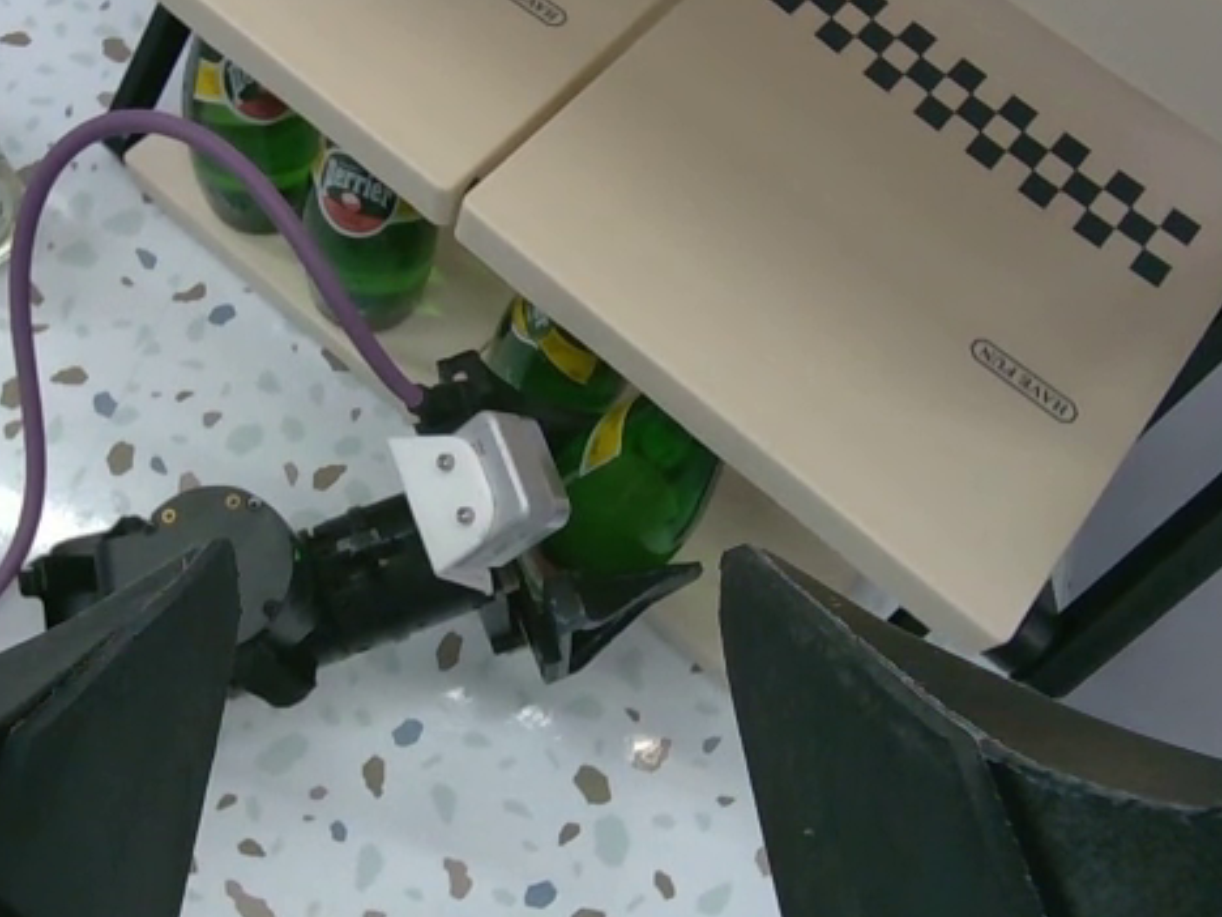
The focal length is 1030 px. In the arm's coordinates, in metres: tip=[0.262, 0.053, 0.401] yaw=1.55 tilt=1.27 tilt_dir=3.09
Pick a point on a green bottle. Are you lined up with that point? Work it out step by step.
Green bottle: pixel (374, 239)
Spot straight below the gripper: (415, 777)
Error right in the image ≈ -0.028 m
Error up in the image ≈ 0.223 m
Image right, in the arm's axes = (cos(yaw), sin(yaw)) = (cos(1.55), sin(1.55)) = (0.021, 1.000)
Image up, in the arm's axes = (-sin(yaw), cos(yaw)) = (-1.000, 0.021)
Move = error right × image right + error up × image up = -0.028 × (0.021, 1.000) + 0.223 × (-1.000, 0.021) = (-0.224, -0.023) m
New position = tip + move = (0.262, 0.053) + (-0.224, -0.023) = (0.038, 0.030) m
Length of the move = √((-0.224)² + (-0.023)²) = 0.225 m
Lined up (within 0.02 m)? 0.225 ≥ 0.02, so no
